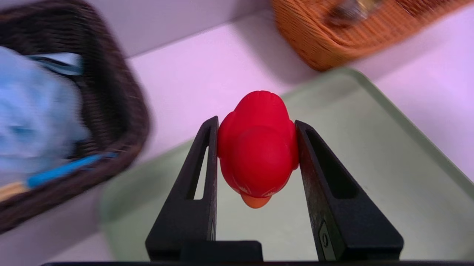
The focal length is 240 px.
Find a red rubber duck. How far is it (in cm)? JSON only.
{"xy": [257, 145], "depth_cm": 8.1}
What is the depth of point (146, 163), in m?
0.274
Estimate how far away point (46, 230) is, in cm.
24.4
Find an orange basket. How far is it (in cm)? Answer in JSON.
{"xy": [328, 44], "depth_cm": 27.7}
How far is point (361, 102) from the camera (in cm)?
33.8
